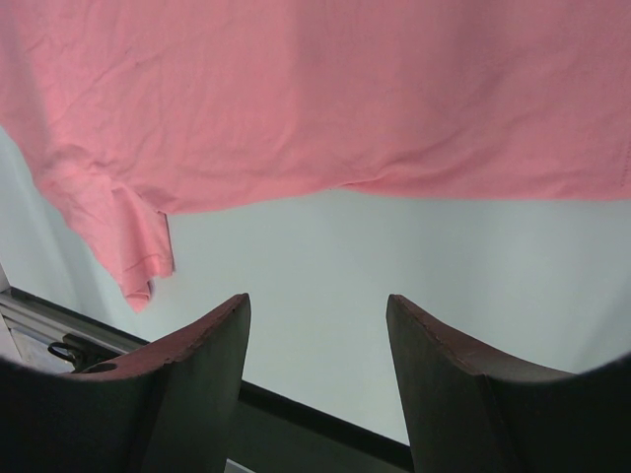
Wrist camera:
**Question:** For this image, is the shirt @ (345, 89) less than 12 centimetres away from the camera? True or false?
**Answer:** false

**Question:** Which has the larger depth value, point (426, 131) or point (233, 103)?
**Answer:** point (233, 103)

**Question:** Camera-wise, point (432, 295) or point (286, 19), which is closer?
**Answer:** point (286, 19)

